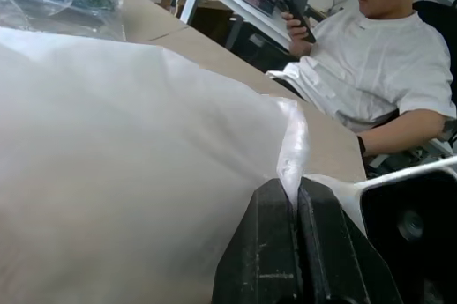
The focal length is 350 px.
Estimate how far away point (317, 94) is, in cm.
106.9
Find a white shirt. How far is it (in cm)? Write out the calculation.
Pixel: (367, 70)
Endpoints: (284, 80), (449, 58)
Apparent size = √((449 - 284)² + (80 - 58)²) = 166 px
Real size ≈ 47.8 cm
Depth = focal length × real size / apparent size = 350 × 47.8 / 166 = 100.8 cm
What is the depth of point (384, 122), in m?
1.073
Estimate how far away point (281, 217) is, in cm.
7.4
